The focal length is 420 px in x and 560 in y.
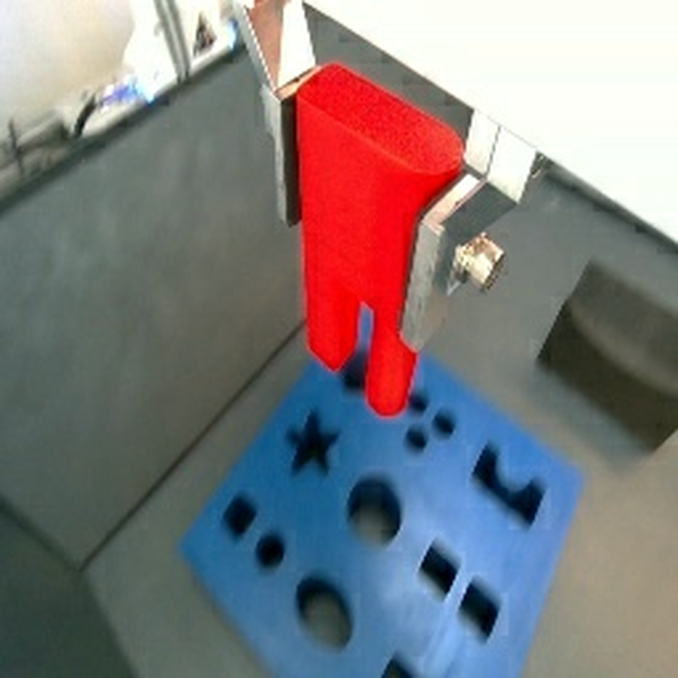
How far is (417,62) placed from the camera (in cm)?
8.6

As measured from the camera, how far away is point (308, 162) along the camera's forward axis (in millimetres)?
136

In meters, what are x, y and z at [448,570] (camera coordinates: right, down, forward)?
(0.090, 0.131, 0.314)

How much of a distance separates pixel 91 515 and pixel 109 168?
8.91 inches

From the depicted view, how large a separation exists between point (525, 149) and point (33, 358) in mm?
375

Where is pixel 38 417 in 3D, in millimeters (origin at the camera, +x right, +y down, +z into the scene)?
(-238, 46, 334)

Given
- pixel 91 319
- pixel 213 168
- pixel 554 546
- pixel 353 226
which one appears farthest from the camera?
pixel 213 168

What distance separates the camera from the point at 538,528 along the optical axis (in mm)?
310

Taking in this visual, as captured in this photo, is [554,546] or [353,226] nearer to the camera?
[353,226]

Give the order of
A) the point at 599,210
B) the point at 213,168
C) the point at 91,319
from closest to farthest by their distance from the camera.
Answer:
the point at 91,319, the point at 213,168, the point at 599,210

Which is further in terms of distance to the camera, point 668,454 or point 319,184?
point 668,454

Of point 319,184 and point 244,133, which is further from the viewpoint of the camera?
point 244,133

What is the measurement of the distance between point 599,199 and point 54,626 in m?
0.667

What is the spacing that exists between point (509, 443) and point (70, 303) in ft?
1.236

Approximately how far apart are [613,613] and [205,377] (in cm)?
38.1

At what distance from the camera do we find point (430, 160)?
11.1 centimetres

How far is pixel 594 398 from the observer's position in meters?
0.406

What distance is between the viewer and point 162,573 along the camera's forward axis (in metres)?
0.351

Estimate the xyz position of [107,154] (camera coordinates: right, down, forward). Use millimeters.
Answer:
(-195, -122, 358)

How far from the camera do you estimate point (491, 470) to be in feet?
1.147

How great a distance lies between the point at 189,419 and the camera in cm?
39.7

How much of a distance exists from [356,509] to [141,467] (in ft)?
0.643

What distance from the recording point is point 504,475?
0.330 m
